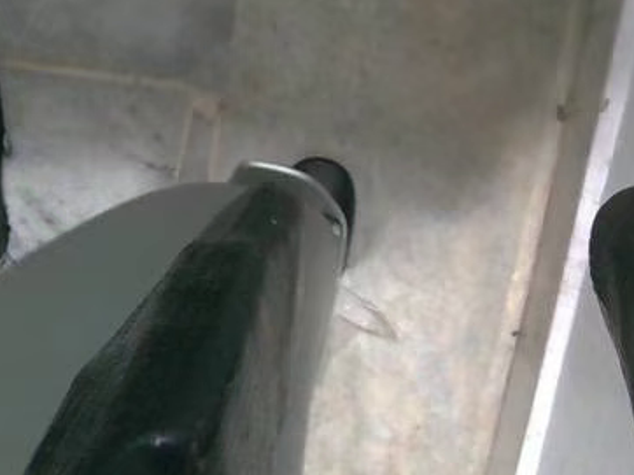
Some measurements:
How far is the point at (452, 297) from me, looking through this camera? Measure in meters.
approx. 0.635 m
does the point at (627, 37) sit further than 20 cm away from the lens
yes
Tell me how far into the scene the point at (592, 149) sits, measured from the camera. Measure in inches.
approx. 20.0 in
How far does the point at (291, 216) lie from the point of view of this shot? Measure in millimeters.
approx. 95 mm
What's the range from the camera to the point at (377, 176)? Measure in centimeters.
approx. 61.4 cm
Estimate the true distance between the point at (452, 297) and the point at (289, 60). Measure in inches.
approx. 9.9 in
